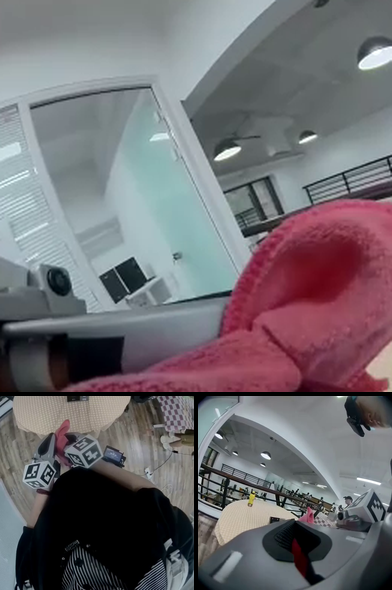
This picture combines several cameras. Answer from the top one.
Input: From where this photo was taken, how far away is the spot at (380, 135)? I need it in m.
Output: Depth: 4.58 m.
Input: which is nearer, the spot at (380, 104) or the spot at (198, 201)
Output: the spot at (198, 201)
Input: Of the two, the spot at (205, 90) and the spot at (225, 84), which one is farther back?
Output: That's the spot at (225, 84).
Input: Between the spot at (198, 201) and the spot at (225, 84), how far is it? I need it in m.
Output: Close to 3.12 m.
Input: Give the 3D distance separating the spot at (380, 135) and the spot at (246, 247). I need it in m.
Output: I'd say 5.45 m.
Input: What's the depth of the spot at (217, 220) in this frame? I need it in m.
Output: Maybe 1.69 m.
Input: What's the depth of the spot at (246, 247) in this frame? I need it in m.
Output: Depth: 1.68 m.
